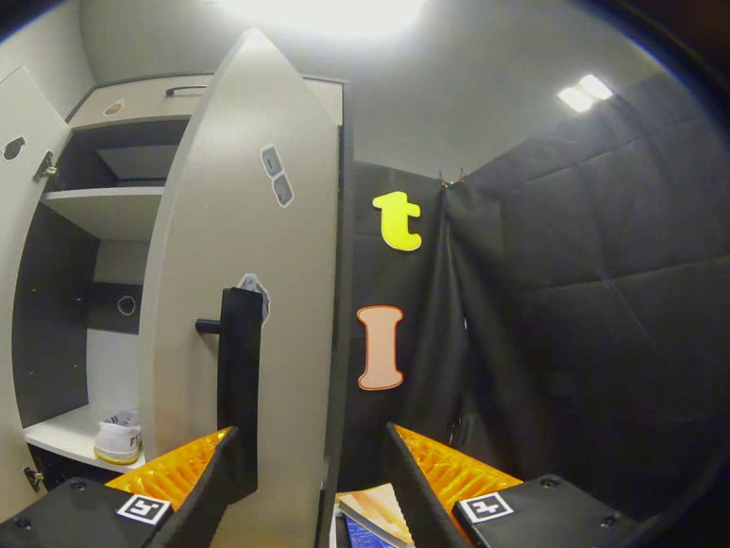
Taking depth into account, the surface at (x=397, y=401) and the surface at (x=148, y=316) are 100.4 cm apart.
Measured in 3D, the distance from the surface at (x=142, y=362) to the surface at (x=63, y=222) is 52.8 cm.
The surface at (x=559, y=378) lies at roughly 65.7 cm from the camera.
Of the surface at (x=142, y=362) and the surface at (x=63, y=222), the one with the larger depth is the surface at (x=63, y=222).
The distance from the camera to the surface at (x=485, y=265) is 101.7 cm.
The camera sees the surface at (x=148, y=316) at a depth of 12.5 cm.
